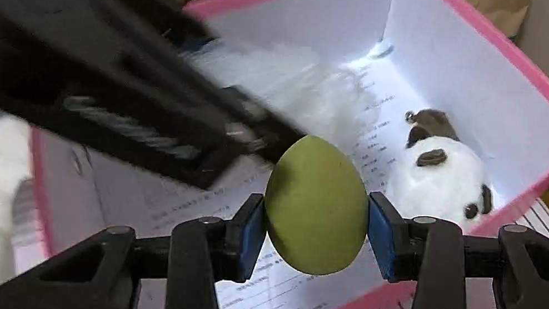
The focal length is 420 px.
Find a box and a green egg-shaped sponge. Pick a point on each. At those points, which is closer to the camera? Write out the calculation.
Box: pixel (442, 55), depth ≈ 31.3 cm
Green egg-shaped sponge: pixel (315, 195), depth ≈ 12.6 cm
Compare the depths: 12.6 < 31.3
Answer: green egg-shaped sponge
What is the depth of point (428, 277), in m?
0.072
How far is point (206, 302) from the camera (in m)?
0.063
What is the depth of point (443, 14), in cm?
29.6
